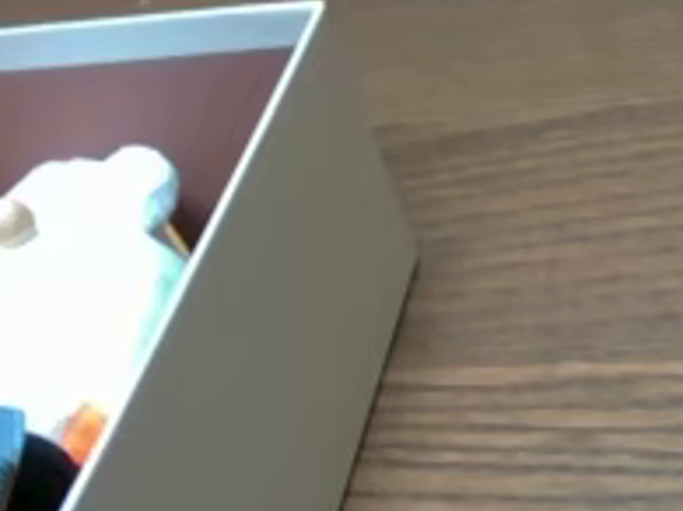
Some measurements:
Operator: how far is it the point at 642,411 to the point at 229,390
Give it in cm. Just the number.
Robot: 11.0
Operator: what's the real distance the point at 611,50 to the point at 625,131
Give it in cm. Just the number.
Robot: 5.2
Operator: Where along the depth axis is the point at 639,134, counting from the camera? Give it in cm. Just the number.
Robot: 37.4
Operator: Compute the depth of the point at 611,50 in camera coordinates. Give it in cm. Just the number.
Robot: 41.6
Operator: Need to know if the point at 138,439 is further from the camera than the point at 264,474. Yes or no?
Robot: no
